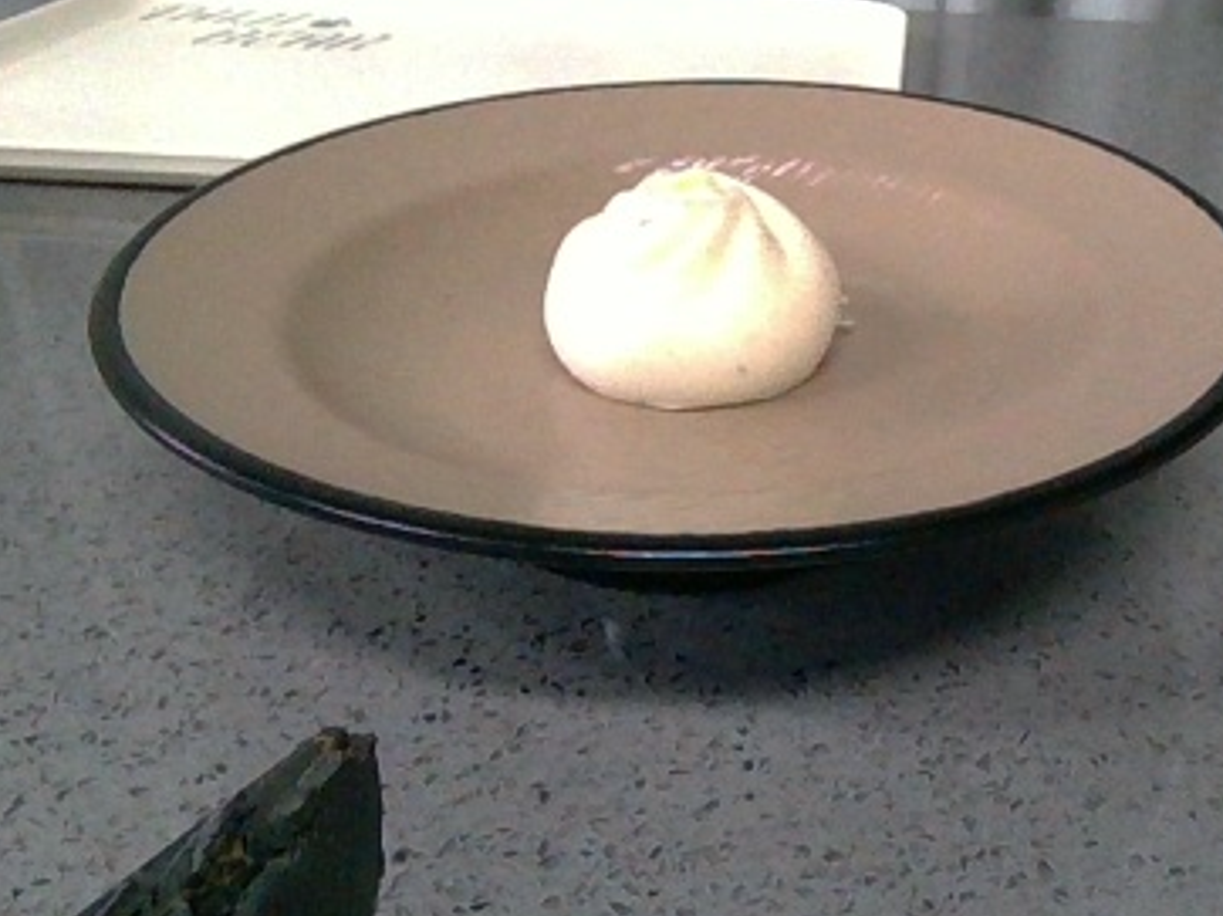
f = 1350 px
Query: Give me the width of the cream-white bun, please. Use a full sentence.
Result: A gripper closing on the cream-white bun needs an opening of about 5.7 centimeters.
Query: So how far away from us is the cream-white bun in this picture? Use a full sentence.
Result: The range from the camera to the cream-white bun is 24.7 centimeters.
